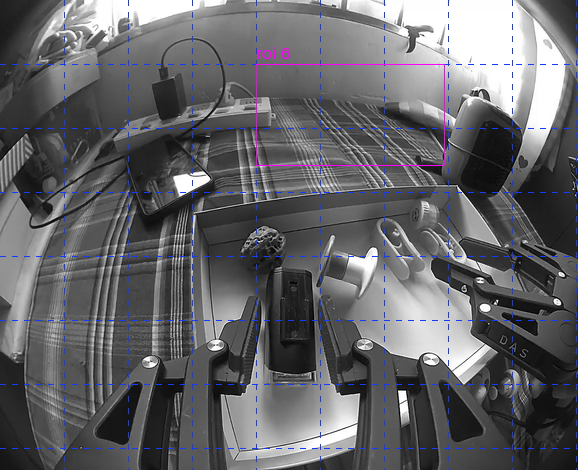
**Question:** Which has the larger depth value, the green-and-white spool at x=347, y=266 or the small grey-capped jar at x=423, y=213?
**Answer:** The small grey-capped jar is farther.

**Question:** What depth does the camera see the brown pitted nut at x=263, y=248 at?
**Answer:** I'd say 130 mm.

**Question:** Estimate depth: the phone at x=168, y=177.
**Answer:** Its depth is about 196 mm.

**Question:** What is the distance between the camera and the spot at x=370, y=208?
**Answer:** 169 mm from the camera.

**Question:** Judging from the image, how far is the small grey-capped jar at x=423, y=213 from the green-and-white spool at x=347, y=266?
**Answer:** Best guess: 91 mm.

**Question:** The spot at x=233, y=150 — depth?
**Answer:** 237 mm from the camera.

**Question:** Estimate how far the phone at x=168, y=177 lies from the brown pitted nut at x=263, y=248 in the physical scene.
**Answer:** Just about 145 mm.

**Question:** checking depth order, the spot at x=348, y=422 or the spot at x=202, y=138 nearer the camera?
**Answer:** The spot at x=348, y=422, it seems.

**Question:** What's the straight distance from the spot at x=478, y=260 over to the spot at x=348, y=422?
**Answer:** 164 mm

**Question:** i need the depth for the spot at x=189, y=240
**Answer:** I'd estimate 163 mm.

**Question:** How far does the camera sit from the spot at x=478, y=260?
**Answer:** Maybe 141 mm.

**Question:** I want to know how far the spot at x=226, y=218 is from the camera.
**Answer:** Roughly 142 mm from the viewpoint.

